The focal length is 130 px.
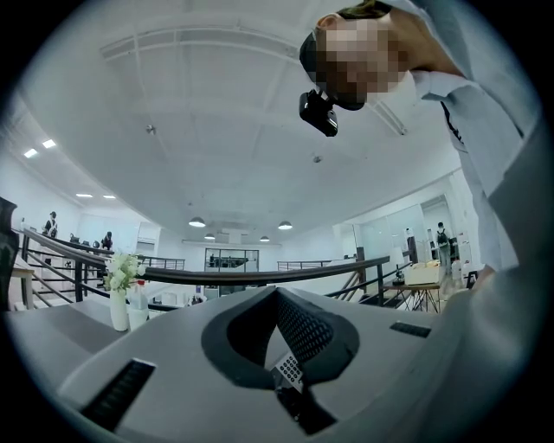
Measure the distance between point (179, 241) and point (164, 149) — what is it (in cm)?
534.4

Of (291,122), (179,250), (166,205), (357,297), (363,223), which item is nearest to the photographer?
(291,122)

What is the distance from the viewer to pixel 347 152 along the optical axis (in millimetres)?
2843

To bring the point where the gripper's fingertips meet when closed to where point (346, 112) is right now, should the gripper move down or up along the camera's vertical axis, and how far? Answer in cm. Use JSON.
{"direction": "up", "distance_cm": 207.5}

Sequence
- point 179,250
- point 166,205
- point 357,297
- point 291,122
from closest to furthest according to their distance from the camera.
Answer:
point 291,122 < point 357,297 < point 166,205 < point 179,250

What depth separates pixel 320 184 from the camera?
13.927ft

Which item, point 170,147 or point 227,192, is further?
point 227,192

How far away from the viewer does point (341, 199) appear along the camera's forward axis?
363.1 centimetres

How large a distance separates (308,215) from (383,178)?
3021mm

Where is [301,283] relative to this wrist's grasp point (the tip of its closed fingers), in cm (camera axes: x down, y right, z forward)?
(129.6, 53.2, 245.7)

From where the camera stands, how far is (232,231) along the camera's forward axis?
6.55 metres

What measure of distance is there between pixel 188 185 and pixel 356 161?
5256mm

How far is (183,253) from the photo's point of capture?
6319 millimetres

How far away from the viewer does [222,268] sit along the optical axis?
22.118ft

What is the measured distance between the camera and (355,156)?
2927mm

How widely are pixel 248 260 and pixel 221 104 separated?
707.1 cm

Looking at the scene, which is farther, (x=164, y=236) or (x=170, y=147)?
(x=164, y=236)

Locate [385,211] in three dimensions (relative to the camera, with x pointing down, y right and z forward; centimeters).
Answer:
(-26.7, 360.3, 355.2)

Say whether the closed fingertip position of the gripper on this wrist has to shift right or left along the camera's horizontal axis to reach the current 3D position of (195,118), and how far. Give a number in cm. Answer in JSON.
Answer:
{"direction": "left", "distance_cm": 158.2}

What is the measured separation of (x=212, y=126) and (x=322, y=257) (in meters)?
5.30

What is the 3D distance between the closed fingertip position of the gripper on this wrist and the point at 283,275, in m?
0.78

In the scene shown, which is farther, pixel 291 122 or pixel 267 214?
pixel 267 214

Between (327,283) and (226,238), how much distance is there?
6.04m

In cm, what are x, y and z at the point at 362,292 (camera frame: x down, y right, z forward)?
(196.6, 230.6, 285.0)

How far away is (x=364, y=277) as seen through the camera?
9.659 ft

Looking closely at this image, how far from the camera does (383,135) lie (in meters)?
2.16

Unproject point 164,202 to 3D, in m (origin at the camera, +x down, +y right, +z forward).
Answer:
(-0.642, -4.071, 3.871)
